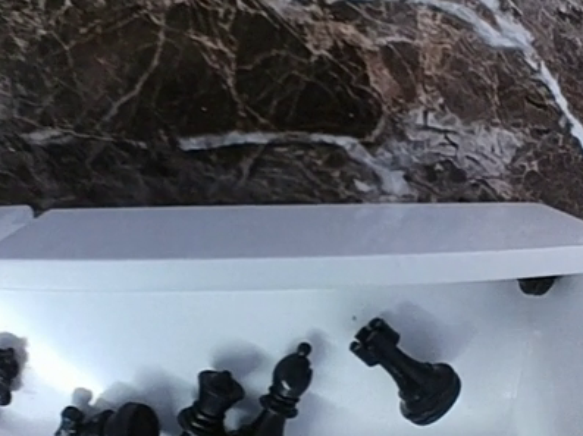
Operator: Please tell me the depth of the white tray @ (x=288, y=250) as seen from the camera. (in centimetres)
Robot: around 8.1 cm
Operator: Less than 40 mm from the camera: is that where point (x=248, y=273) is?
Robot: no
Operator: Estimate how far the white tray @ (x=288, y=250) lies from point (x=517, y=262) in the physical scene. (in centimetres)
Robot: around 3.9 cm
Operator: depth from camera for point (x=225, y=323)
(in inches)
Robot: around 4.7 in
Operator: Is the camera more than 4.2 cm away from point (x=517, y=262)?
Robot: yes
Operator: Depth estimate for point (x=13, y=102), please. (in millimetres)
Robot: around 108 mm
